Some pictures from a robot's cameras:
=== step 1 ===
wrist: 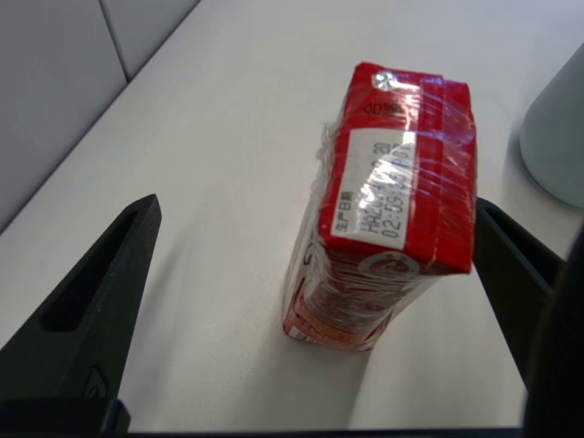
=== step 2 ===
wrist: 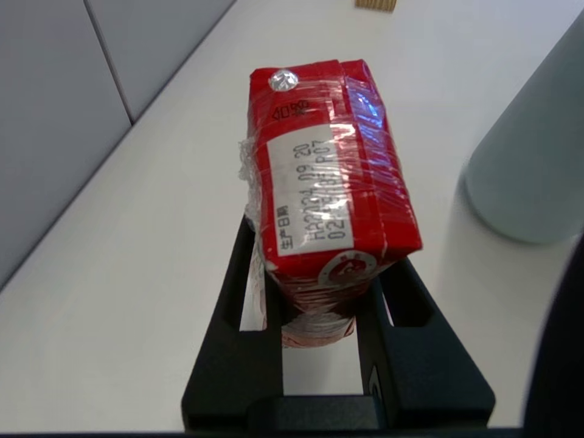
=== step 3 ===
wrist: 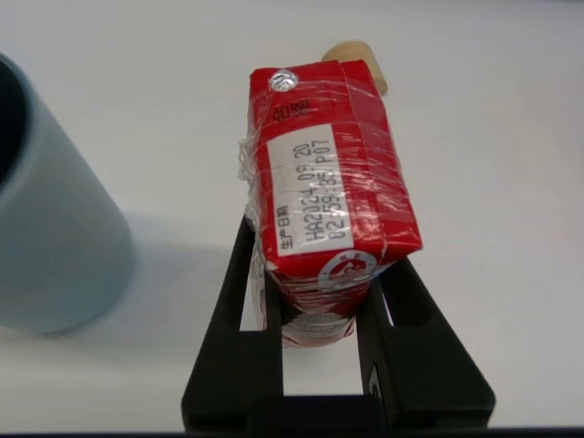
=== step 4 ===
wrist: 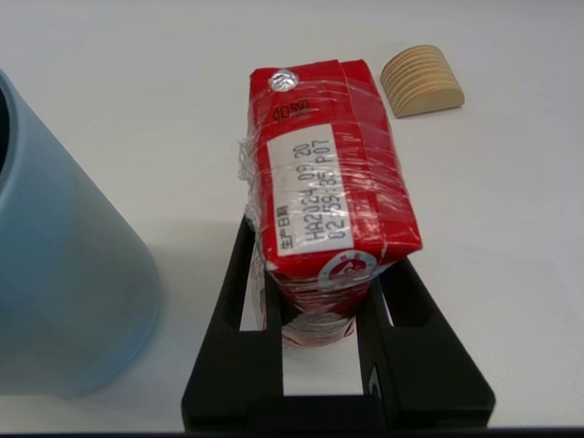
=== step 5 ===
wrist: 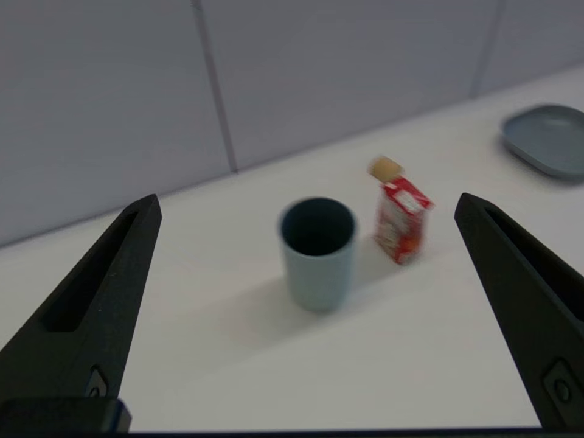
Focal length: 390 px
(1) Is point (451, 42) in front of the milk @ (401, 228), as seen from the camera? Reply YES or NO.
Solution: NO
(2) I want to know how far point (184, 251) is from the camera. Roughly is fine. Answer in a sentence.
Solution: The range from the camera to point (184, 251) is 481 millimeters.
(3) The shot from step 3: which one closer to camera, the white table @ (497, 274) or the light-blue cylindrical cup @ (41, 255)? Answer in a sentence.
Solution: Of the light-blue cylindrical cup @ (41, 255) and the white table @ (497, 274), the one nearer the lens is the light-blue cylindrical cup.
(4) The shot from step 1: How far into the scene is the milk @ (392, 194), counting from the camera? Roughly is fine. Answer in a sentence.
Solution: The scene depth at the milk @ (392, 194) is 75 millimeters.
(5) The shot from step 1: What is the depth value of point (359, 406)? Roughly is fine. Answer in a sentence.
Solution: The distance between the lens and point (359, 406) is 141 millimeters.
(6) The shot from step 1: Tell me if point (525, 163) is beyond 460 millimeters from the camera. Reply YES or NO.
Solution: NO
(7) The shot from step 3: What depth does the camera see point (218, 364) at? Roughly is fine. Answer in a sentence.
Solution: The scene depth at point (218, 364) is 69 millimeters.
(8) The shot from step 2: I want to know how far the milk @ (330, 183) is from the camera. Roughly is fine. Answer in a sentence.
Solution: Relative to the camera, the milk @ (330, 183) sits at a depth of 96 millimeters.
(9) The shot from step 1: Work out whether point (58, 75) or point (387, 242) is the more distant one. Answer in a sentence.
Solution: Measured from the camera, the farther of point (58, 75) and point (387, 242) is point (58, 75).
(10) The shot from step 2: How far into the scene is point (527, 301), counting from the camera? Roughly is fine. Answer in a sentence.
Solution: The range from the camera to point (527, 301) is 204 millimeters.
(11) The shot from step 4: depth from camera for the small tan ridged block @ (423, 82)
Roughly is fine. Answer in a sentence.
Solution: From where the picture was taken, the small tan ridged block @ (423, 82) is about 203 millimeters away.
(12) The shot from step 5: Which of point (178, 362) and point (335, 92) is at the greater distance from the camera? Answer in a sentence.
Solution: Between point (178, 362) and point (335, 92), the object deeper in the scene is point (335, 92).
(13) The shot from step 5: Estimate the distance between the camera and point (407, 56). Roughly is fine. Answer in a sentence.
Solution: The camera sees point (407, 56) at a depth of 550 millimeters.
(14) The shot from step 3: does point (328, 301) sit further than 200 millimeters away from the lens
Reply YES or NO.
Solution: NO
